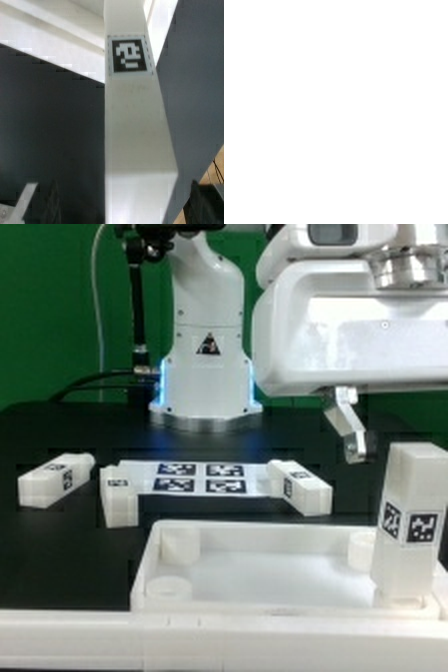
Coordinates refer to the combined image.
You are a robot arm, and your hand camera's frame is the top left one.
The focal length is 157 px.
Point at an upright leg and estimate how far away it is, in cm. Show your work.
Pixel: (135, 130)
Opposite edges: (105, 112), (165, 111)
Apparent size = √((165 − 105)² + (112 − 111)²) = 60 px
Real size ≈ 3.0 cm
Distance = focal length × real size ÷ apparent size = 157 × 3.0 ÷ 60 = 7.8 cm
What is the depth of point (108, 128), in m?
0.074
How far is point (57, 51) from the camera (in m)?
0.165
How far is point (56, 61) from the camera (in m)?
0.169
